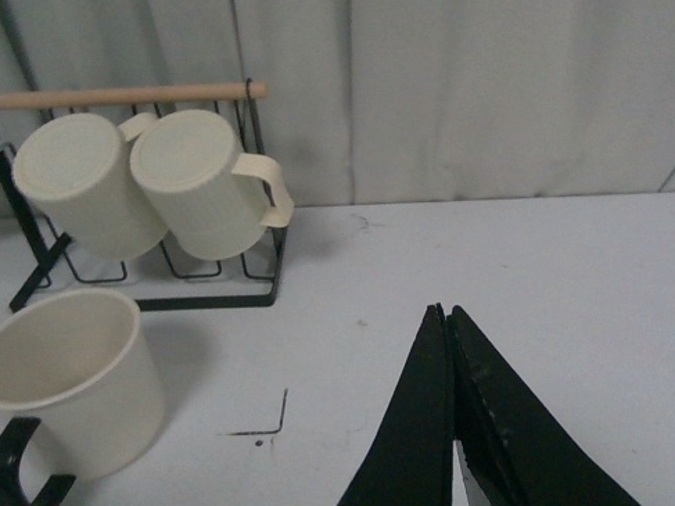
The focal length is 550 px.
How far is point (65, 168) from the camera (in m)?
0.372
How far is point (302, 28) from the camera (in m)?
0.466
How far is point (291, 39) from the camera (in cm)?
47.0
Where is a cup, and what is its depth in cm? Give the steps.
Location: (67, 366)
Edge pixels: (36, 303), (85, 478)
Size in the image = √((85 - 36)² + (478 - 303)²) = 182 px
Actual size ≈ 11.2 cm
Distance = focal length · actual size / size in the image = 550 · 11.2 / 182 = 33.8 cm
